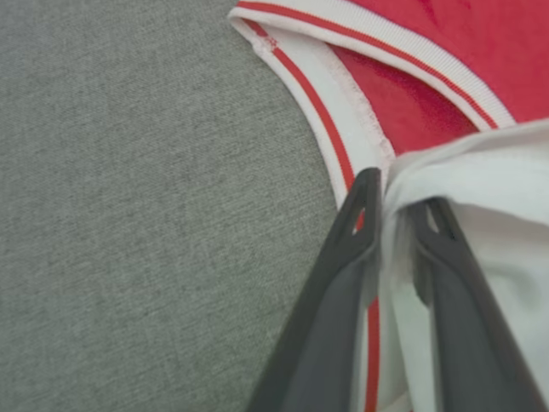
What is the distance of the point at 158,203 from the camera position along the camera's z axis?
158 millimetres

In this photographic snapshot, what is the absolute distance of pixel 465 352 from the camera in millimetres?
60

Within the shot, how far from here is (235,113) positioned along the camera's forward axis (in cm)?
15.8

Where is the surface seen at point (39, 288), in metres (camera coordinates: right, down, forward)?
(-0.076, 0.027, 0.163)

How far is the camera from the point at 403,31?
141mm

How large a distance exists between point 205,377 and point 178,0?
14.6cm

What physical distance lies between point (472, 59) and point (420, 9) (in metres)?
0.030

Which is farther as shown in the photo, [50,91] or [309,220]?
[50,91]

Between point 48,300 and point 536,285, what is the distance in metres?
0.154

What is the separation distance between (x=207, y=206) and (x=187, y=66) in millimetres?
58

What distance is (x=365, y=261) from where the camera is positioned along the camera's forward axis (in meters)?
0.075

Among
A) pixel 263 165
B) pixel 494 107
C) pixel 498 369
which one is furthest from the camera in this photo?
pixel 263 165

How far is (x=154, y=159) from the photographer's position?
0.531 ft

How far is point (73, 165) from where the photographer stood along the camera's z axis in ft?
0.561

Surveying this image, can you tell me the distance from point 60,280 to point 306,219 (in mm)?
85

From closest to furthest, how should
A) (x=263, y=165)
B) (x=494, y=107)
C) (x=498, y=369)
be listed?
(x=498, y=369) < (x=494, y=107) < (x=263, y=165)

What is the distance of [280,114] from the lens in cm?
15.3

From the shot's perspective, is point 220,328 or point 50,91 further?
point 50,91

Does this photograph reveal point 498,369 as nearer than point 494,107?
Yes

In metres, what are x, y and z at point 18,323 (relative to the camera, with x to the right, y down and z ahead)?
(-0.082, 0.038, 0.162)

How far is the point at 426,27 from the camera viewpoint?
141mm

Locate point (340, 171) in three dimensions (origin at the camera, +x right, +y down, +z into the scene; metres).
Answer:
(0.022, -0.012, 0.140)

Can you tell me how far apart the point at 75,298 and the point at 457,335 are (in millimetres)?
133
